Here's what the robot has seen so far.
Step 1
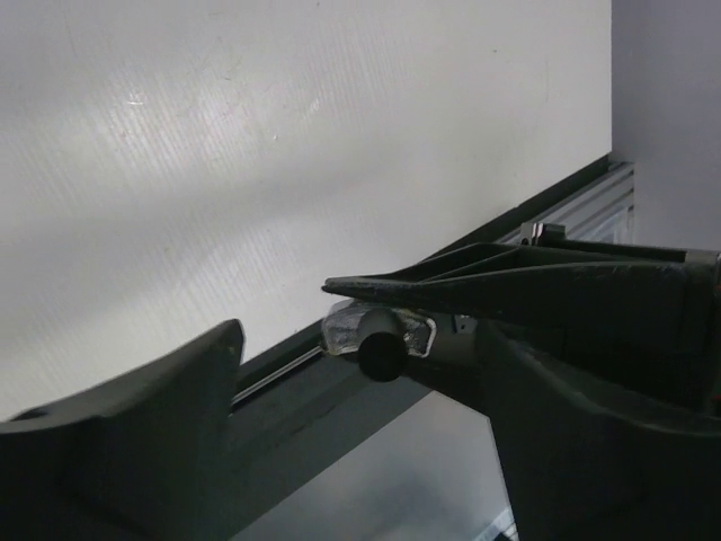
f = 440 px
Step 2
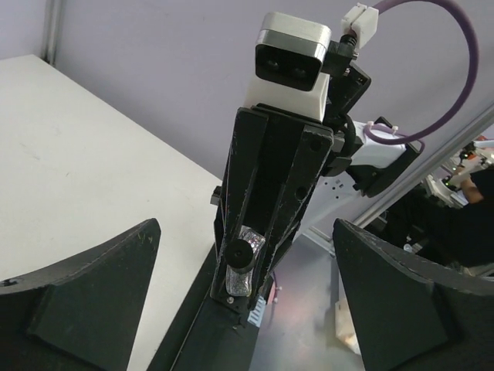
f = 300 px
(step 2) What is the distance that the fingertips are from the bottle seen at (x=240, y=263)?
2.3 centimetres
